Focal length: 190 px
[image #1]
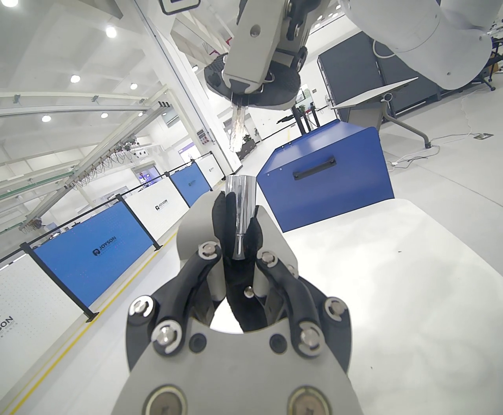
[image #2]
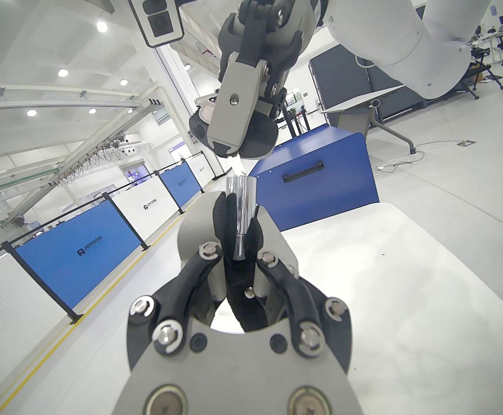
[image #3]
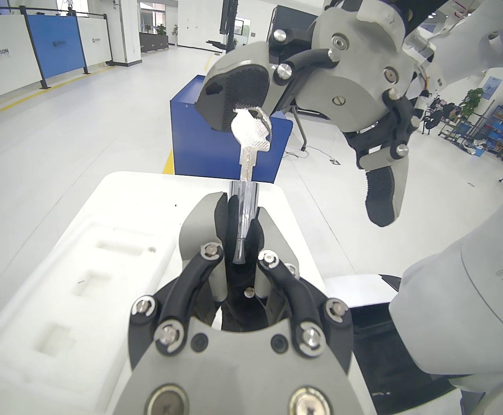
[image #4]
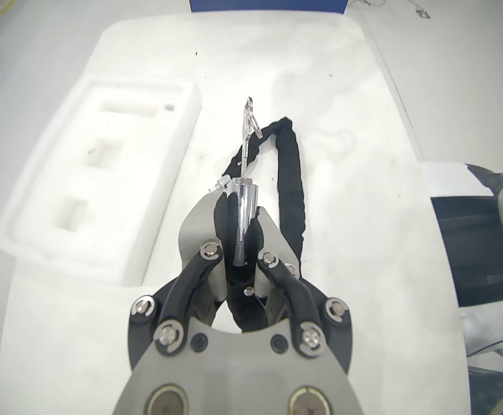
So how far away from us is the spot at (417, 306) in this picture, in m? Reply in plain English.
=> Looking through the camera, the spot at (417, 306) is about 0.21 metres away.
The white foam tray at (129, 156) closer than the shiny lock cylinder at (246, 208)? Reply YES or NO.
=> NO
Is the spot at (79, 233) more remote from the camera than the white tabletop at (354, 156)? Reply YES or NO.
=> NO
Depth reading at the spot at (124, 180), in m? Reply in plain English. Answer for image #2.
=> The depth of the spot at (124, 180) is 6.03 metres.
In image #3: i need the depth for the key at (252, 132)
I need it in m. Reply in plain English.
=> The key at (252, 132) sits 0.12 metres from the camera.
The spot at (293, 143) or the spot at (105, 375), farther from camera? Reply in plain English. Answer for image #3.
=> Between the spot at (105, 375) and the spot at (293, 143), the one that lies farther from the camera is the spot at (293, 143).
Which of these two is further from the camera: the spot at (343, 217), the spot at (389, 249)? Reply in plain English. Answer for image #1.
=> In terms of distance to the camera, between the spot at (343, 217) and the spot at (389, 249) the larger belongs to the spot at (343, 217).
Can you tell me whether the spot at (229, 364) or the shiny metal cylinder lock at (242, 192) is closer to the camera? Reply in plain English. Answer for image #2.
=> Between the spot at (229, 364) and the shiny metal cylinder lock at (242, 192), the one closer to the camera is the spot at (229, 364).
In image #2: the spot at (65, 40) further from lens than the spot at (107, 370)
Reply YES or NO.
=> YES
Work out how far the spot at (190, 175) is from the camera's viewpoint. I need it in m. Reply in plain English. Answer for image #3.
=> The spot at (190, 175) has a depth from the camera of 0.74 metres.
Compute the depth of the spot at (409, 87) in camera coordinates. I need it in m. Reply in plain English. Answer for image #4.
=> The depth of the spot at (409, 87) is 1.15 metres.
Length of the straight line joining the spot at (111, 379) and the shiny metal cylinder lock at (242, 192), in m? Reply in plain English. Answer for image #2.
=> The Euclidean distance from the spot at (111, 379) to the shiny metal cylinder lock at (242, 192) measures 1.79 metres.
